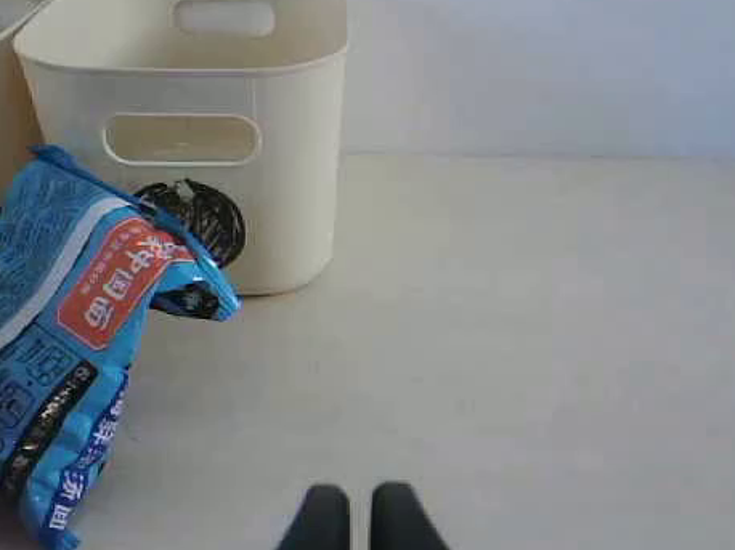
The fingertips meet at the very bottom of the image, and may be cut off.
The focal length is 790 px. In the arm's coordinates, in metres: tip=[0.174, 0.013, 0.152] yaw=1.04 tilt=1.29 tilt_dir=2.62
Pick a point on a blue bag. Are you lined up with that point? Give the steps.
Blue bag: pixel (53, 345)
Spot straight below the gripper: below the image
Gap right in the image ~ -0.130 m
Gap up in the image ~ 0.187 m
Image right, in the arm's axes = (cos(yaw), sin(yaw)) = (cos(1.04), sin(1.04)) = (0.506, 0.862)
Image up, in the arm's axes = (-sin(yaw), cos(yaw)) = (-0.862, 0.506)
Move = gap right * image right + gap up * image up = -0.130 * (0.506, 0.862) + 0.187 * (-0.862, 0.506) = (-0.227, -0.017) m
Goal = tip + move = (0.174, 0.013) + (-0.227, -0.017) = (-0.053, -0.004) m
Length of the move = sqrt((-0.227)**2 + (-0.017)**2) = 0.228 m
Lined up (within 0.02 m)? 0.228 >= 0.02, so no
